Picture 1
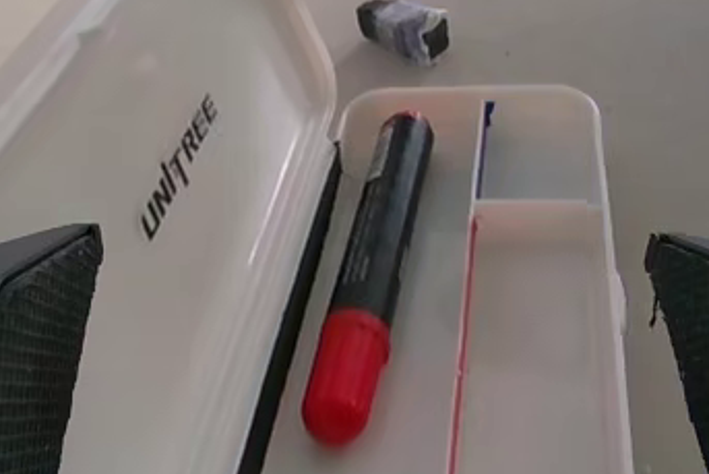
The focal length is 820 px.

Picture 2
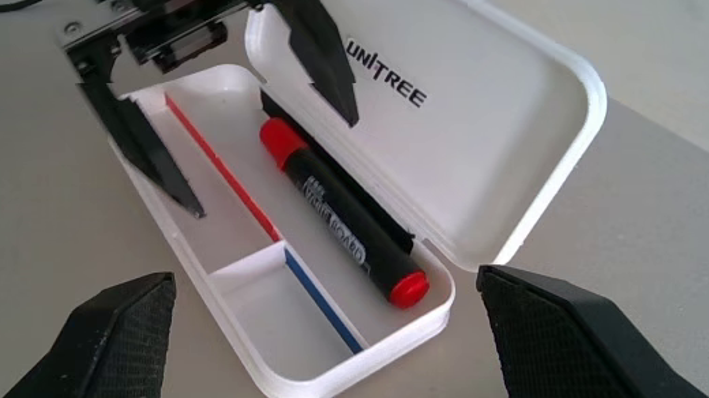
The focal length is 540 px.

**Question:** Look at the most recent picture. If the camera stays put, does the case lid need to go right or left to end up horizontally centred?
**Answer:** left

